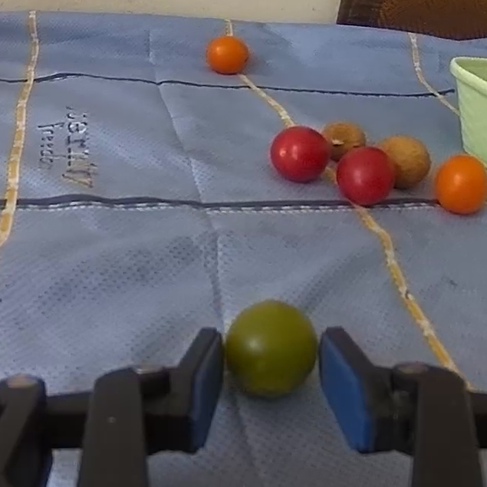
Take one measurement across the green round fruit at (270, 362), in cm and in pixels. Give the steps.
Actual span ~ 2.8 cm
Edge pixels: (270, 299), (270, 398)
Span in the image = 398 - 299 = 99 px
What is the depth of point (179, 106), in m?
0.342
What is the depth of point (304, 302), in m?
0.204
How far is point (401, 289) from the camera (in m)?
0.221
